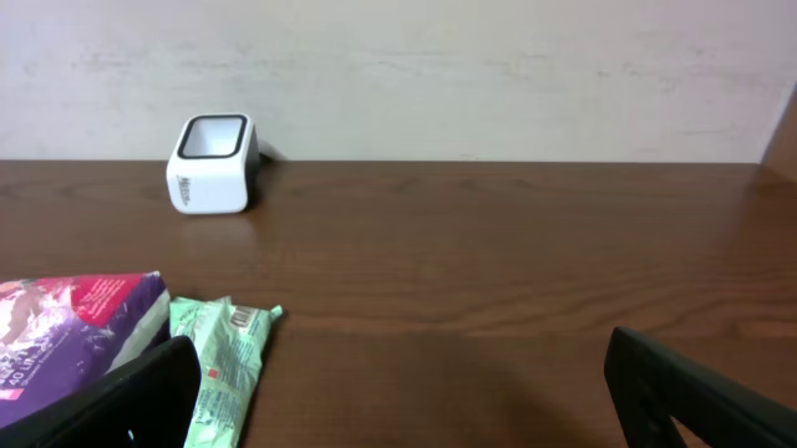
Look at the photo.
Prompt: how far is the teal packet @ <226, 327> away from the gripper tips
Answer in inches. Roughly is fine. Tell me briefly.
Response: The teal packet @ <226, 327> sits 9 in from the gripper's fingertips.

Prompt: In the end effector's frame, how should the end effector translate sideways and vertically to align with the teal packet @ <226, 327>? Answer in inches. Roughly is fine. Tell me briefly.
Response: Go 5 in to the left and 4 in down.

